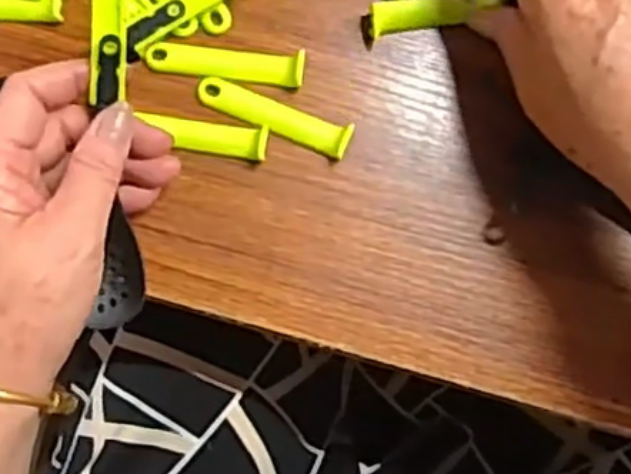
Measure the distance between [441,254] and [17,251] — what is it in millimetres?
197

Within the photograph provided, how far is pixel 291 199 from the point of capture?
0.422m

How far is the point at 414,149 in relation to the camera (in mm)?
428

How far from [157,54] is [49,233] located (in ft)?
0.405

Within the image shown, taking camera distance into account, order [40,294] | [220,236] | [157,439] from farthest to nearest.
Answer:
[157,439] > [220,236] > [40,294]

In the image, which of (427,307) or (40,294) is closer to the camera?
(40,294)

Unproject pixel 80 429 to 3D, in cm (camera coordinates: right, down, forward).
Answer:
(-13.4, 11.0, 49.6)

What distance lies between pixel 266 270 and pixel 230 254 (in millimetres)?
18

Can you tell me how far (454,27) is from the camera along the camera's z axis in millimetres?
440

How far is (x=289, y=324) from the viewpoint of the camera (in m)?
0.415

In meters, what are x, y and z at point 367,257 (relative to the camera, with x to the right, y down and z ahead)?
(0.024, 0.010, 0.421)

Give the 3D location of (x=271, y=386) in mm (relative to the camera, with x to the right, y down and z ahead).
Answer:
(-24, 84, 497)

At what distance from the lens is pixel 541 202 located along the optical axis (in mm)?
432

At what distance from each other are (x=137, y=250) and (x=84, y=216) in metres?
0.061

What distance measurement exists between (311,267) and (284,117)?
72 millimetres

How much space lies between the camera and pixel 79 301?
350mm

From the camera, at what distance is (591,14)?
358 mm

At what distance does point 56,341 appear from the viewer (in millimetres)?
347

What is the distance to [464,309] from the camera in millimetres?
425

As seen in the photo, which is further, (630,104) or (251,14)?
(251,14)

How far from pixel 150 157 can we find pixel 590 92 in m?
0.185

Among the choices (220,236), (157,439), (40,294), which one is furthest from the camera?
(157,439)

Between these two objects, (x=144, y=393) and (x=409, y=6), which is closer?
(x=409, y=6)
